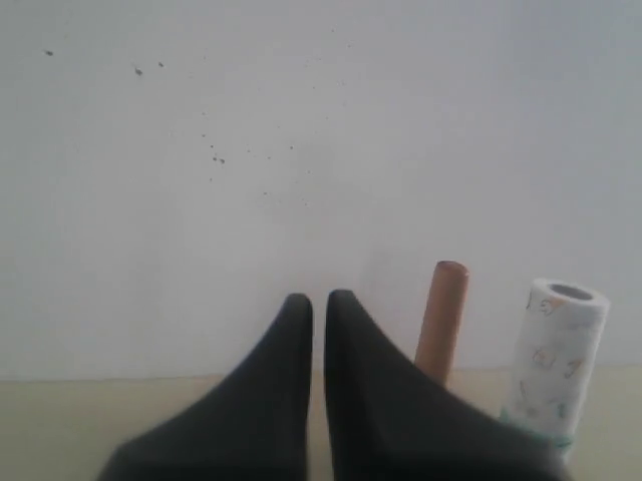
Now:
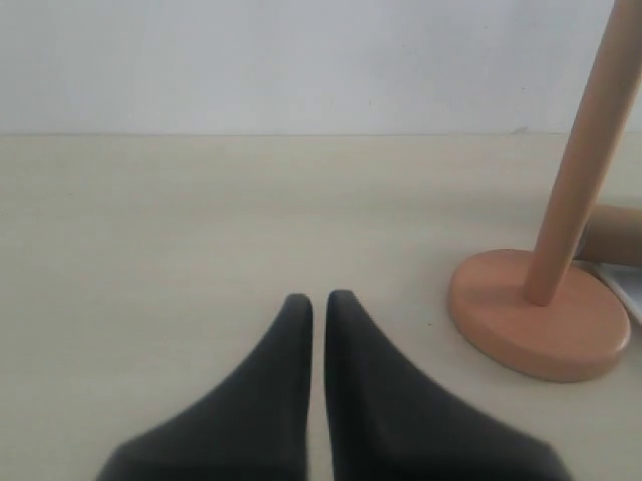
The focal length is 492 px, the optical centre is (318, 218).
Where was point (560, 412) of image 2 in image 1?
out of view
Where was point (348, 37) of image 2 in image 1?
[225, 294]
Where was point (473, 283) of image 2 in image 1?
out of view
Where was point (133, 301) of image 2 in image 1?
out of view
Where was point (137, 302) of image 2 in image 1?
out of view
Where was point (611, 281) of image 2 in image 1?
out of view
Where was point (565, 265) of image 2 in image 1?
out of view
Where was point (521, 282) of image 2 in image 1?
out of view
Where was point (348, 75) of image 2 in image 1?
[224, 325]
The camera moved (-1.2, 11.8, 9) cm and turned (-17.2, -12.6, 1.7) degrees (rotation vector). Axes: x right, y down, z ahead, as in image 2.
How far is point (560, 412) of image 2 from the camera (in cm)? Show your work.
Match in image 1: out of view, so can't triangulate
Depth by eye ~ 30.7 cm
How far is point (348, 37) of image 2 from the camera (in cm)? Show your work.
Match in image 1: (225, 294)
Lens distortion: small
Corrected for the turn = (225, 294) rotated by (17.2, 12.6, -1.7) degrees = (335, 146)
Disparity in y = 146 - 37 = 109 px
Pixels from centre = 146 - 218 = -72 px
Depth = (focal length * move down - pixels from centre * move ahead) / disparity = (492 * 11.8 - (-72) * 9) / 109 = (5805.6 - (-648)) / 109 = 6453.6 / 109 = 59.2 cm
